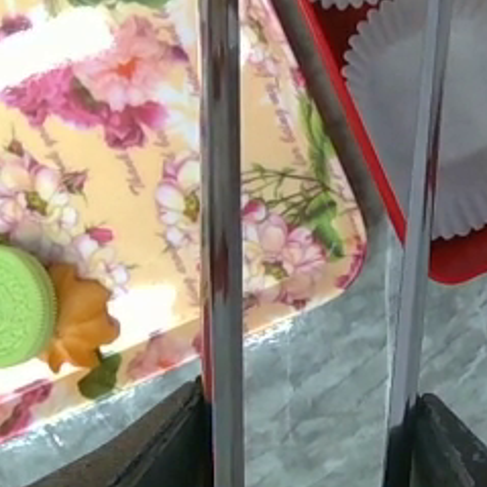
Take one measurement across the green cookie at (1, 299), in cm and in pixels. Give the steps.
True size ≈ 4.3 cm
Opposite edges: (1, 247), (1, 367)
Size in the image = 367 - 247 = 120 px
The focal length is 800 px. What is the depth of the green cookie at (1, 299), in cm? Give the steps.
Depth = focal length · true size / size in the image = 800 · 4.3 / 120 = 28.7 cm
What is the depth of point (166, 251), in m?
0.297
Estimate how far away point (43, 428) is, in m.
0.323
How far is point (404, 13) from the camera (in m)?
0.253
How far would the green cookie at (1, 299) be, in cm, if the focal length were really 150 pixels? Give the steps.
Depth = focal length · true size / size in the image = 150 · 4.3 / 120 = 5.4 cm
